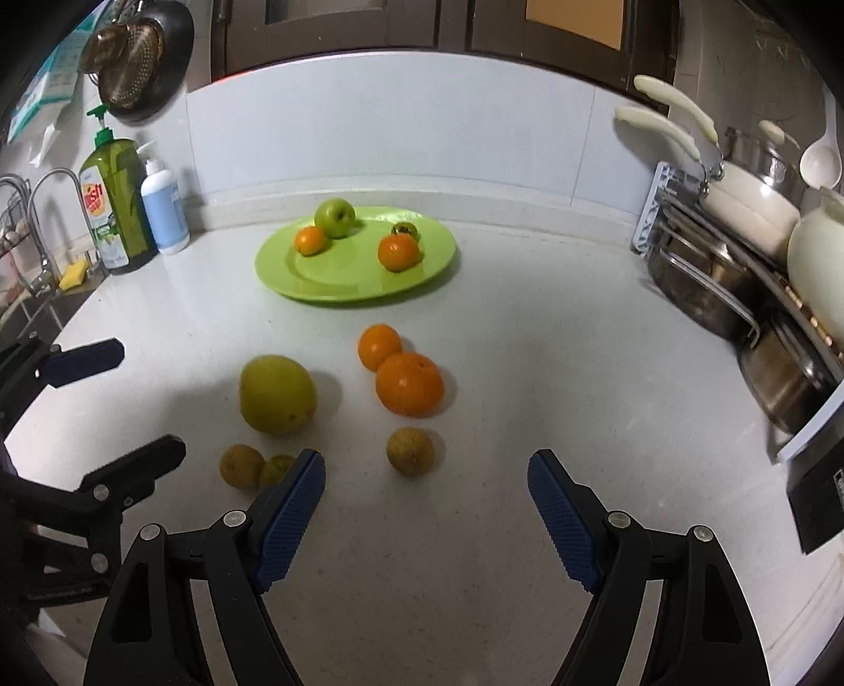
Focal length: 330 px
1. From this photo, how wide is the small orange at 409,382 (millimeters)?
About 42 mm.
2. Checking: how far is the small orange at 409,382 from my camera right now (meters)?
About 0.189 m.
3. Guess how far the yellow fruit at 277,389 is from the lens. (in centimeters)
About 16.7 cm.
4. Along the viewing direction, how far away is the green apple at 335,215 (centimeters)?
About 34.4 cm.
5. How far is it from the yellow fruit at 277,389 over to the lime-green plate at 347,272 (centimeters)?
About 18.7 cm.
